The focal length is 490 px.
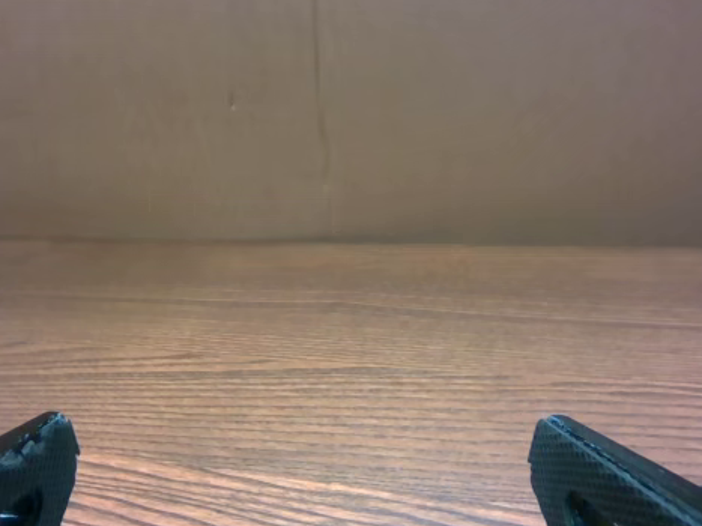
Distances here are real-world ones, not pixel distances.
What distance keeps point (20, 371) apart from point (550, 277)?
0.53 metres

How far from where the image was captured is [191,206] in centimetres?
63.8

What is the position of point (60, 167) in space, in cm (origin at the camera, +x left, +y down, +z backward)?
(39.5, -13.0, -62.4)

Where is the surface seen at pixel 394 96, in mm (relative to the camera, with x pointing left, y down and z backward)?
(-46, -181, -537)

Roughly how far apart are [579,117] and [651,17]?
0.10 m

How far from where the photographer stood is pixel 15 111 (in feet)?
1.91

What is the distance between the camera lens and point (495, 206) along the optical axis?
1.976 feet

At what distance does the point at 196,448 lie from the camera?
333mm

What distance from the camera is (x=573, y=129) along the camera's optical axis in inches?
21.53

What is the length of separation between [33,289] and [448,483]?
1.701 ft

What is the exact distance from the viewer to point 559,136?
0.55 m

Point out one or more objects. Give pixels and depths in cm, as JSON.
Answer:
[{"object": "brown wall", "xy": [322, 114], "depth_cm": 55.3}]

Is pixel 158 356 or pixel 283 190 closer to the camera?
pixel 158 356

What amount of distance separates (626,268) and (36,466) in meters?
0.59

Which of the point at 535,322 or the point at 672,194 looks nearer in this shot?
the point at 535,322

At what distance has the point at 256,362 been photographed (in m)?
0.42

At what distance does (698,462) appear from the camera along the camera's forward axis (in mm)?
321

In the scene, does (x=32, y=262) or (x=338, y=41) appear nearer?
(x=338, y=41)
